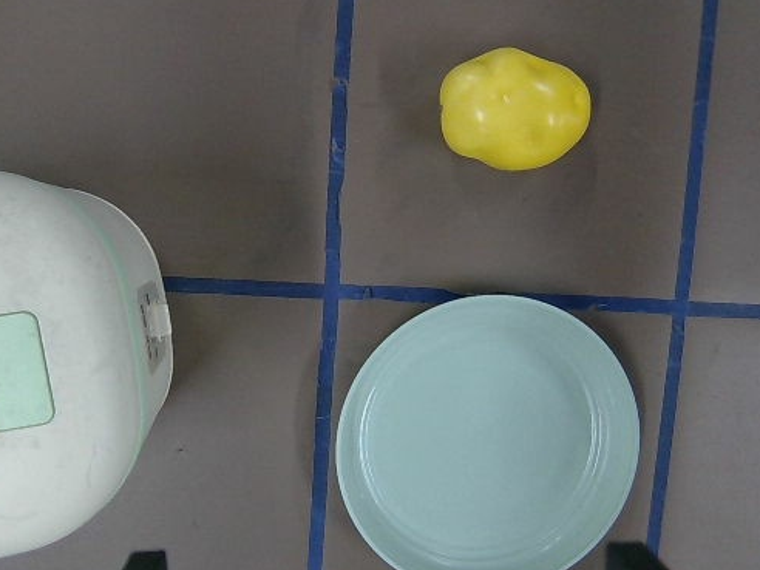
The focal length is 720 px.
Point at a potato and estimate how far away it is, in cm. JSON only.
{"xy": [515, 111], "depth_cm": 41.8}
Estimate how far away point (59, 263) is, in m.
0.279
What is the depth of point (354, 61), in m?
0.455
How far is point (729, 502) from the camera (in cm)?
50.7
